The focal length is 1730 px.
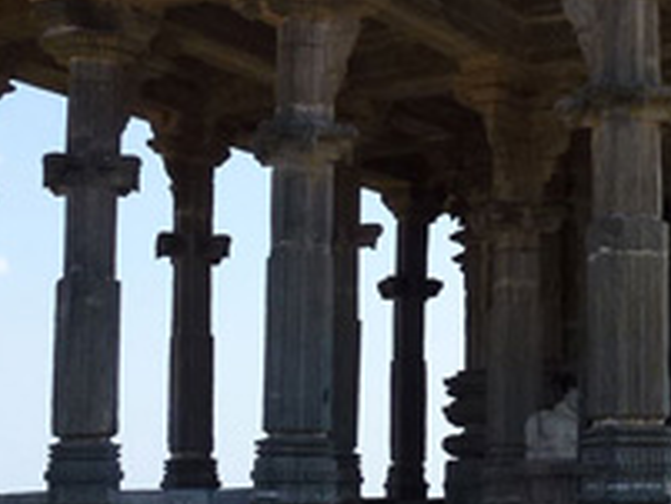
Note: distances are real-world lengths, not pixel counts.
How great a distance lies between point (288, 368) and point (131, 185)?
246 centimetres

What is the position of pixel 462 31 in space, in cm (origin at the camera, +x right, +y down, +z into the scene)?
(108, -190, 1488)

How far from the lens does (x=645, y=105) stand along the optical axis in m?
10.5

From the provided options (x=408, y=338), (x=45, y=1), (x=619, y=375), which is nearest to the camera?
(x=619, y=375)

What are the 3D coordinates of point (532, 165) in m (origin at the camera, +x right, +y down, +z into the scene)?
(1.77, -0.78, 15.56)

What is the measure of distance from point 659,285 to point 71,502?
17.0ft

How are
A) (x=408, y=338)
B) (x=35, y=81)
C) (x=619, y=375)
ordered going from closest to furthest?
1. (x=619, y=375)
2. (x=35, y=81)
3. (x=408, y=338)

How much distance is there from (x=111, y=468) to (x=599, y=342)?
15.2 feet

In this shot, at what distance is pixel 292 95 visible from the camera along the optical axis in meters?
12.3

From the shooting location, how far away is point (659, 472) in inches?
406

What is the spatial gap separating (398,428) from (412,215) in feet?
7.97

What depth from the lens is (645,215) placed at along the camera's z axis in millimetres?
10548

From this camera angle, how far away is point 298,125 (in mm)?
12154

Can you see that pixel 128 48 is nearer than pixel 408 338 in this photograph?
Yes

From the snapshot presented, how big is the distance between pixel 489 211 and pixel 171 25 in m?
3.19

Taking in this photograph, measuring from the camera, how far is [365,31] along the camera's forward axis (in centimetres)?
1625

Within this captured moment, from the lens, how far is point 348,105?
17.4 metres

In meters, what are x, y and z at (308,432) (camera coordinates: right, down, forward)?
(-0.17, 1.24, 12.17)

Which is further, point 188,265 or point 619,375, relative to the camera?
point 188,265

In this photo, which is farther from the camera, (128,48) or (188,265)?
(188,265)

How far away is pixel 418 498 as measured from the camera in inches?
774

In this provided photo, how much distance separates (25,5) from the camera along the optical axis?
1442 centimetres

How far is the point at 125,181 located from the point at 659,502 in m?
5.41
